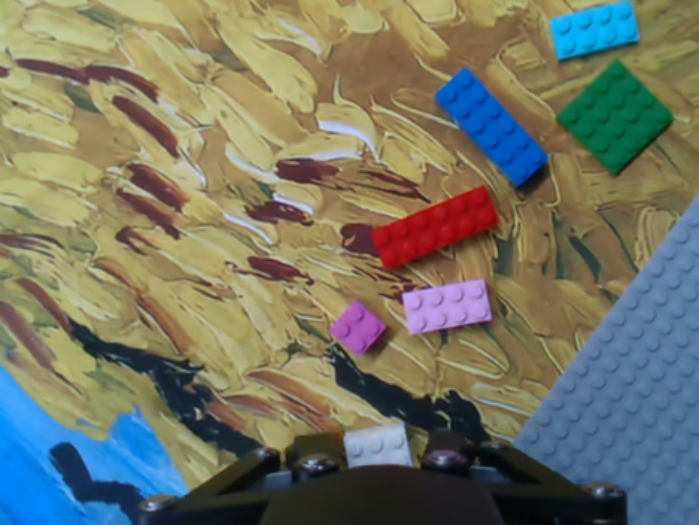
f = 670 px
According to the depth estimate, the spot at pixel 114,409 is twenty-seven centimetres from the camera.
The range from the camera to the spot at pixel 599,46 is twenty-five centimetres.
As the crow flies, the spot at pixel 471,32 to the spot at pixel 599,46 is five centimetres.
